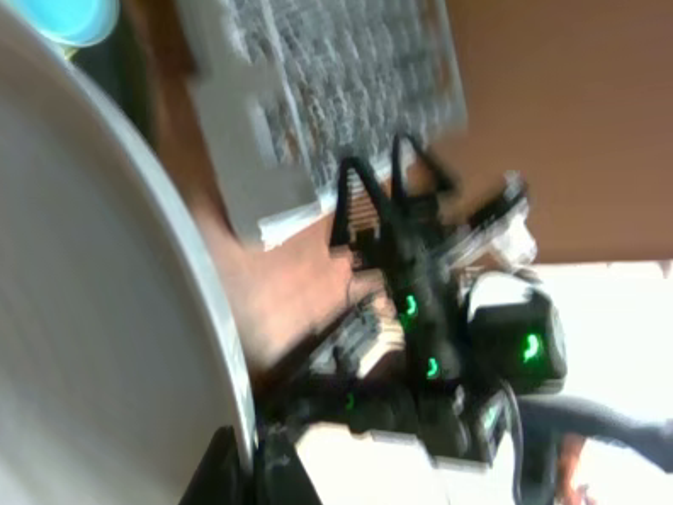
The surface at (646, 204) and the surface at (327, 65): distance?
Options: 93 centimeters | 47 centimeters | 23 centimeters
47 centimeters
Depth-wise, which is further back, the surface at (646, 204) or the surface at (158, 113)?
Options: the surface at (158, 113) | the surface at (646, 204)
the surface at (646, 204)
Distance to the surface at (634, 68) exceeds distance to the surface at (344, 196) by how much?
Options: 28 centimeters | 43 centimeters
28 centimeters
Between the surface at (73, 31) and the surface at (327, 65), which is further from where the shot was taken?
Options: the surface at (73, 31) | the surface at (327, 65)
the surface at (327, 65)
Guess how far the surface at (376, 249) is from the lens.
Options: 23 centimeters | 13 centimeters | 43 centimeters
43 centimeters
